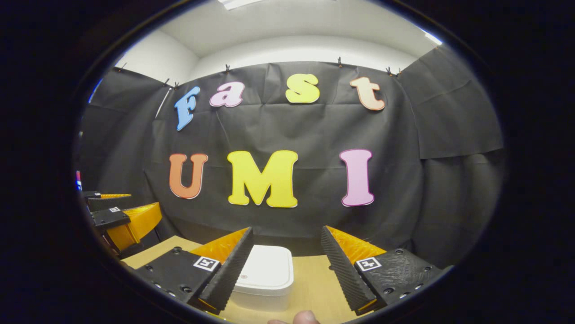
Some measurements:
1. depth from camera for the surface at (228,208)
Give it in meters. Leave out the unit.
0.659
2. From where this photo was taken, how far away is the surface at (240,185), in meters? Leave out the unit.
0.671
3. Where along the depth axis is the black cloth wall located at (404,180), counting from the camera, in meters? Leave out the unit.
0.562
